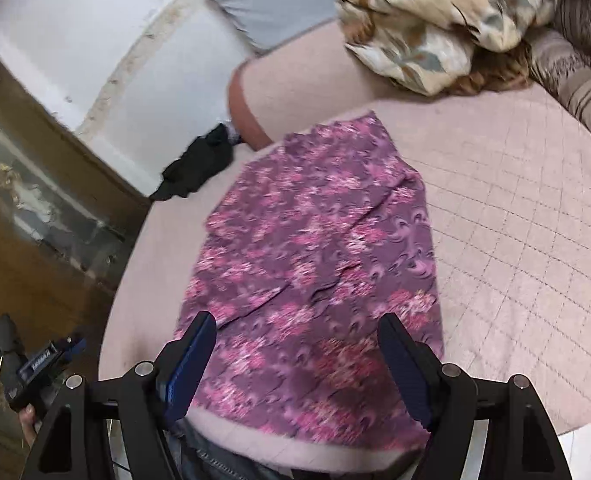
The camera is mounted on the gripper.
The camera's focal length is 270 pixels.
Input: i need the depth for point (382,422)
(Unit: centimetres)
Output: 20.1
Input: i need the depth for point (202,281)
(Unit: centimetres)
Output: 44.4
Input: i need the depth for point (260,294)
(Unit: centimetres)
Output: 36.8
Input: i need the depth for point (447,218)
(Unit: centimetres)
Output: 28.9
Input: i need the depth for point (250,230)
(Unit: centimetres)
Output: 47.1
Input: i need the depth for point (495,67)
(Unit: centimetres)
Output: 34.1
